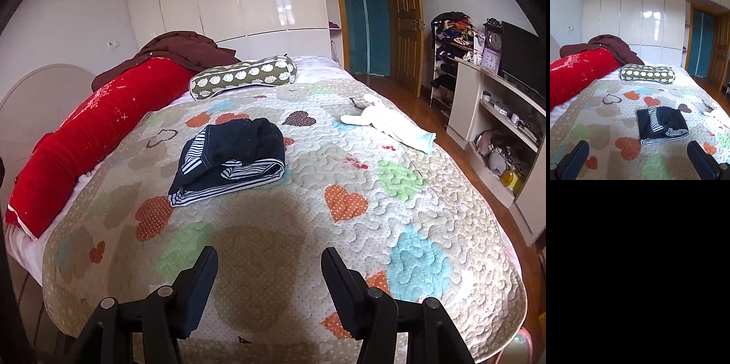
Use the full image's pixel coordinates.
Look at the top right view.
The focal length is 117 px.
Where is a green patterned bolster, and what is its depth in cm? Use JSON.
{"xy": [647, 74], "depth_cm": 82.7}
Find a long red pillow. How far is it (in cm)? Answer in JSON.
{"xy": [550, 87], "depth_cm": 42.9}
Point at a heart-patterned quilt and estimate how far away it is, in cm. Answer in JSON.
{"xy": [605, 161], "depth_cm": 30.0}
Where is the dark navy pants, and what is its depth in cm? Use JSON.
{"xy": [661, 124], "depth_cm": 37.8}
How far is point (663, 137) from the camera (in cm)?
38.0
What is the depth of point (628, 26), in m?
1.863
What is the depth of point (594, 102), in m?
0.576
